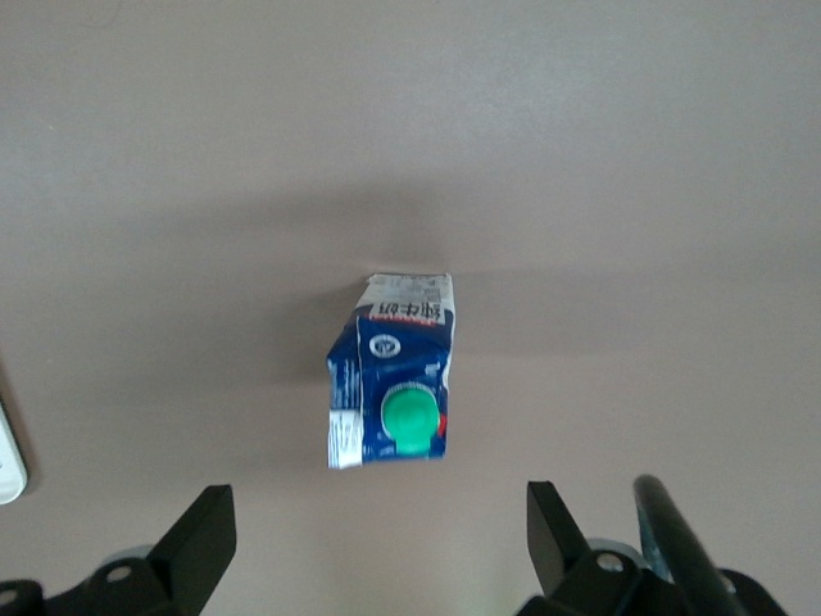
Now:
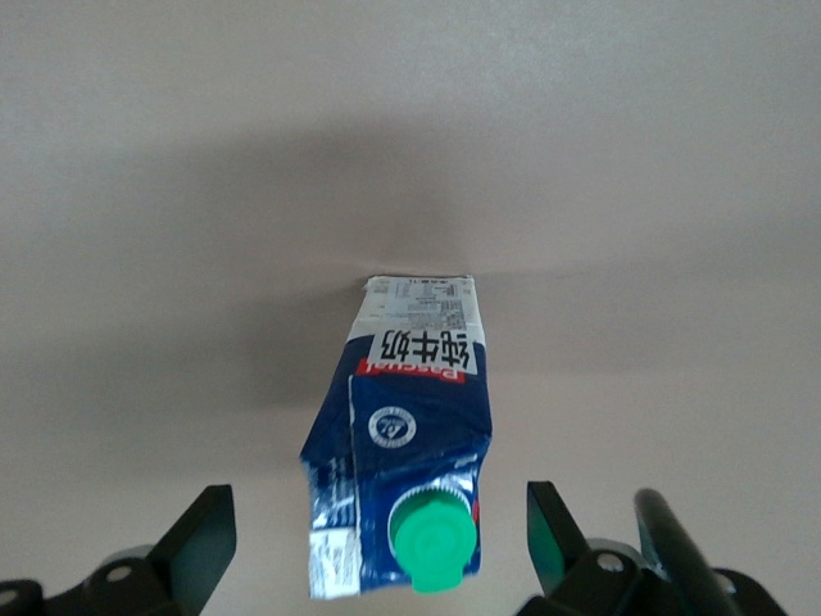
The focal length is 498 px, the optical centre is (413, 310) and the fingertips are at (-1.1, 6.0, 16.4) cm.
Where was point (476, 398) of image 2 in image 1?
[442, 333]
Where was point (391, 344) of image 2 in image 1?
[386, 307]
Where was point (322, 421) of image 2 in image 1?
[340, 342]
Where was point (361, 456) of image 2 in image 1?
[364, 361]
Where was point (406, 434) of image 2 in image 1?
[394, 350]
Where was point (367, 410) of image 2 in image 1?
[368, 335]
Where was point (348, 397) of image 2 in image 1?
[356, 329]
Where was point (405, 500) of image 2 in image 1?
[392, 392]
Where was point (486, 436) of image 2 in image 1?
[445, 351]
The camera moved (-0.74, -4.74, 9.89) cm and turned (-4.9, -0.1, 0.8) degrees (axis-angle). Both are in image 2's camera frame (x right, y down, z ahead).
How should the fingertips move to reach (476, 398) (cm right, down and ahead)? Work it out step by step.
In image 1: (442, 333)
Lens distortion: small
With the camera's turn undone = (442, 333) rotated by (4.9, 0.1, -0.8) degrees = (443, 290)
Parallax in y = 290 − 398 = -108 px
Pixels from centre = 290 − 310 = -20 px
Depth = (focal length × move down − pixels from centre × move ahead) / parallax = (498 × (-4.74) − (-20) × 9.89) / (-108) = (-2360.52 − (-197.8)) / (-108) = -2162.72 / (-108) = 20.0 cm
Right of the camera = (x − centre x) × depth / focal length = (476 − 413) × 20.0 / 498 = 2.5 cm
Down from the camera = (y − centre y) × depth / focal length = (398 − 310) × 20.0 / 498 = 3.5 cm
Offset = (right, down, depth) − fingertips = (2.5, 3.5, 20.0) − (-1.1, 6.0, 16.4) = (3.6, -2.5, 3.6) cm
Is that point where the fingertips would close? no
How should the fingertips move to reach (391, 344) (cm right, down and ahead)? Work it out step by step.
In image 1: (386, 307)
Lens distortion: small
With the camera's turn undone = (386, 307) rotated by (4.9, 0.1, -0.8) degrees = (386, 265)
Parallax in y = 265 − 344 = -79 px
Pixels from centre = 265 − 310 = -45 px
Depth = (focal length × move down − pixels from centre × move ahead) / parallax = (498 × (-4.74) − (-45) × 9.89) / (-79) = (-2360.52 − (-445.05)) / (-79) = -1915.47 / (-79) = 24.2 cm
Right of the camera = (x − centre x) × depth / focal length = (391 − 413) × 24.2 / 498 = -1.1 cm
Down from the camera = (y − centre y) × depth / focal length = (344 − 310) × 24.2 / 498 = 1.7 cm
Offset = (right, down, depth) − fingertips = (-1.1, 1.7, 24.2) − (-1.1, 6.0, 16.4) = (0.0, -4.3, 7.8) cm
Is that point where the fingertips would close? no
